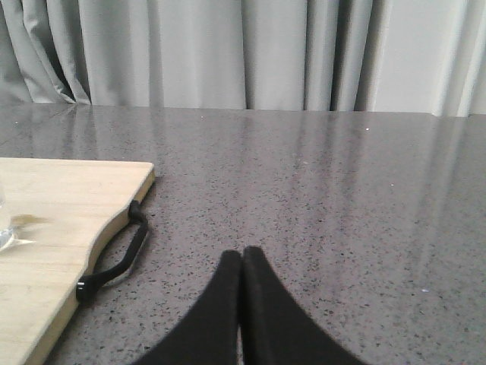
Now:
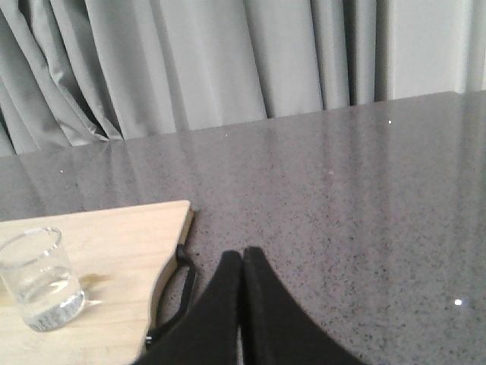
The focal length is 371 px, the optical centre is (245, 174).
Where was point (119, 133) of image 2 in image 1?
[88, 97]
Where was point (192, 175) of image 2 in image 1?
[160, 145]
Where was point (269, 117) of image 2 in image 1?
[248, 108]
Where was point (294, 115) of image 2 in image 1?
[273, 111]
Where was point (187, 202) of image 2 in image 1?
[151, 164]
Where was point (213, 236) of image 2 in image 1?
[173, 201]
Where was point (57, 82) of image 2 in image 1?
[29, 31]
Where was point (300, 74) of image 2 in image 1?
[286, 70]
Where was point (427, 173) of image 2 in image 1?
[401, 176]
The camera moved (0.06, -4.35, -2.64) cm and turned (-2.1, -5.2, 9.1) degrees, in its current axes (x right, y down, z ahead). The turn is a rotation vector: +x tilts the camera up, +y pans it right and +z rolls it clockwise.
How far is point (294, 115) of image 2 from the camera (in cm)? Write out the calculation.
Same point in image 1: (273, 111)
Lens distortion: small
Corrected for the turn = (273, 111) rotated by (2.1, 5.2, -9.1) degrees = (296, 90)
Parallax in y = 90 - 115 = -25 px
Pixels from centre = 90 - 174 = -84 px
Depth = (focal length × move down - pixels from centre × move ahead) / parallax = (371 × (-4.35) - (-84) × (-2.64)) / (-25) = (-1613.85 - 221.76) / (-25) = -1835.61 / (-25) = 73.4 cm
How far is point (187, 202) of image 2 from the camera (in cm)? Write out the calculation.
Same point in image 1: (151, 164)
Lens distortion: small
Corrected for the turn = (151, 164) rotated by (2.1, 5.2, -9.1) degrees = (184, 163)
Parallax in y = 163 - 202 = -39 px
Pixels from centre = 163 - 174 = -11 px
Depth = (focal length × move down - pixels from centre × move ahead) / parallax = (371 × (-4.35) - (-11) × (-2.64)) / (-39) = (-1613.85 - 29.04) / (-39) = -1642.89 / (-39) = 42.1 cm
